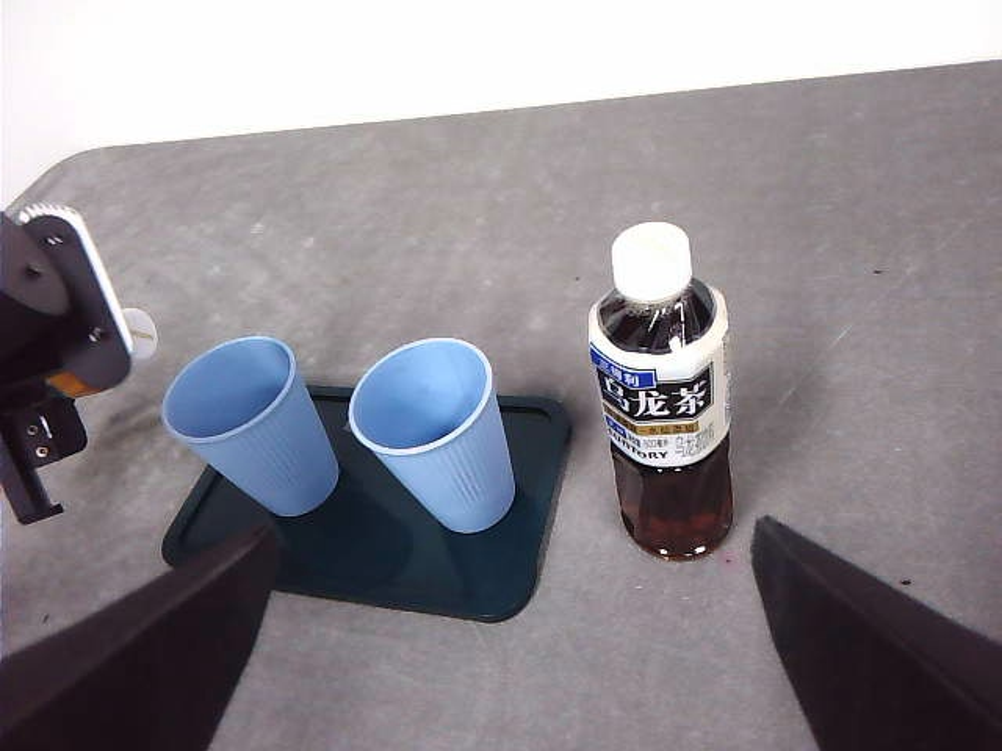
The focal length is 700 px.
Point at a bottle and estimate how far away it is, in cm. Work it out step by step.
Location: (659, 327)
Opposite edges: (600, 393), (728, 389)
Size in the image = sqrt((728 - 600)^2 + (393 - 389)^2) = 128 px
Actual size ≈ 5.5 cm
Depth = focal length * actual size / size in the image = 700 * 5.5 / 128 = 30.1 cm
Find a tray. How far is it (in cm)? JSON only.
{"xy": [370, 548], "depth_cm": 44.8}
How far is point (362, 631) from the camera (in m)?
0.416
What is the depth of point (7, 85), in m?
0.897
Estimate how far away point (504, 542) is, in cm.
42.9
